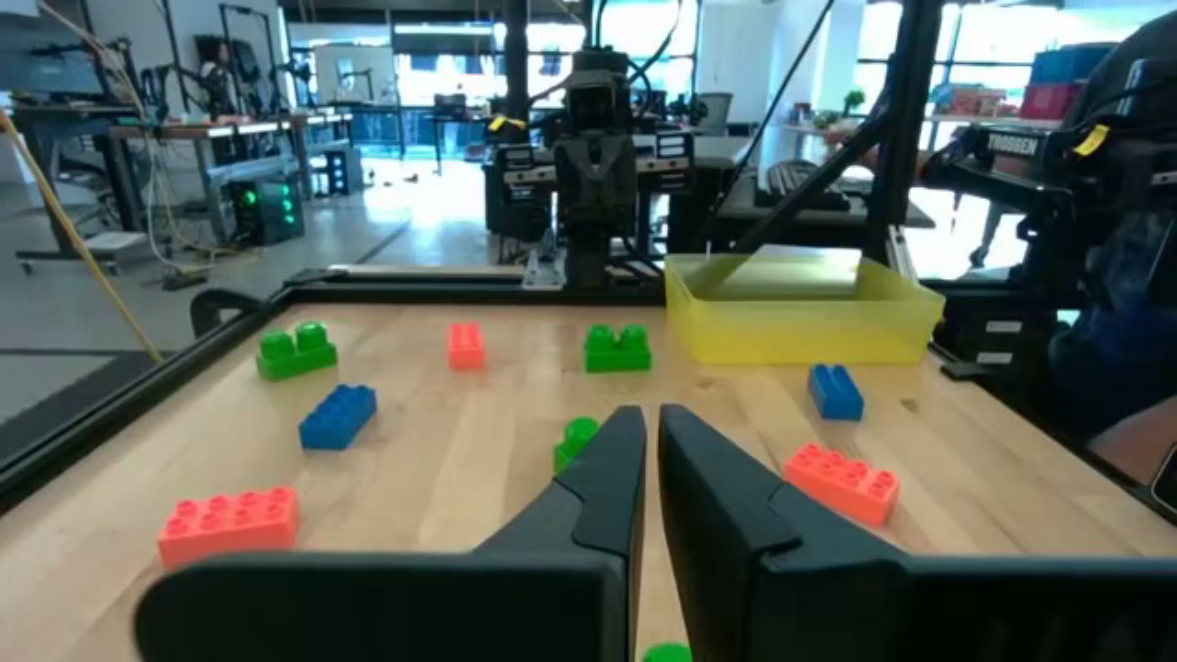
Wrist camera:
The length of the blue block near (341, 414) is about 6.4 centimeters.
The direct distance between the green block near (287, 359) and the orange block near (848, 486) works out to 47.0 centimeters.
